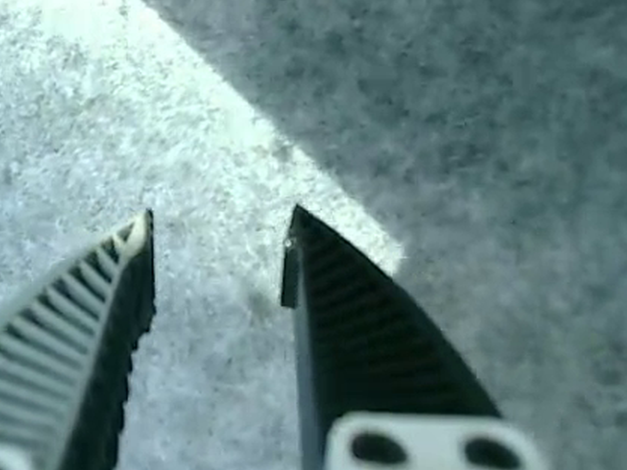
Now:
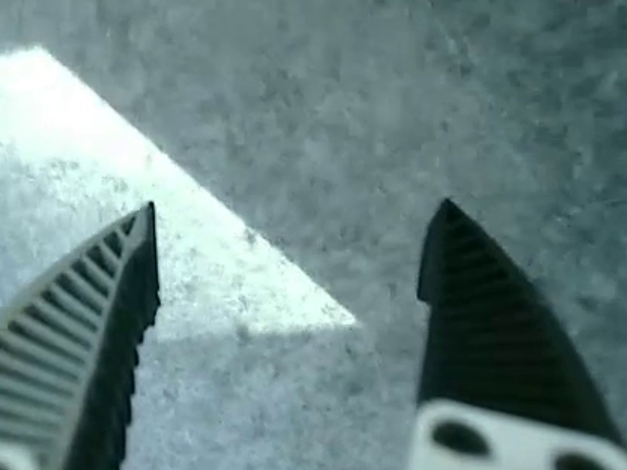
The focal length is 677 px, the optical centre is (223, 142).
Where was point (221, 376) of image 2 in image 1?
[229, 362]
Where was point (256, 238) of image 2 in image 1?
[294, 148]
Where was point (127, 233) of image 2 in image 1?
on the gripper
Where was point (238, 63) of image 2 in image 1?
out of view
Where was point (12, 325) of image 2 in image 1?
on the gripper
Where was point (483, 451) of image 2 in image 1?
on the gripper
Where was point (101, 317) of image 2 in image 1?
on the gripper
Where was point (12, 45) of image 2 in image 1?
out of view
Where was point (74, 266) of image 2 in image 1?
on the gripper
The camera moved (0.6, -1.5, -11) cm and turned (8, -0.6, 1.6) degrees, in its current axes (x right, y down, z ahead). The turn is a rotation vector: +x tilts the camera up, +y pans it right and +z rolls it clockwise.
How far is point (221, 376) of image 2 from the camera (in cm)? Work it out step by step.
In image 1: (229, 362)
Lens distortion: small
Corrected for the turn = (229, 362) rotated by (-8, 0.6, -1.6) degrees = (245, 472)
Disparity in y = 472 - 376 = 96 px
Pixels from centre = 472 - 142 = 330 px
Depth = (focal length · move down - pixels from centre · move ahead) / disparity = (677 · (-1.5) - 330 · (-11)) / 96 = (-1015.5 - (-3630)) / 96 = 2614.5 / 96 = 27.2 cm
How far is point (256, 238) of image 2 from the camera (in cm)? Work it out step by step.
In image 1: (294, 148)
Lens distortion: small
Corrected for the turn = (294, 148) rotated by (-8, 0.6, -1.6) degrees = (303, 241)
Disparity in x = 303 - 256 = 47 px
Pixels from centre = 303 - 223 = 80 px
Depth = (focal length · move right - pixels from centre · move ahead) / disparity = (677 · 0.6 - 80 · (-11)) / 47 = (406.2 - (-880)) / 47 = 1286.2 / 47 = 27.4 cm
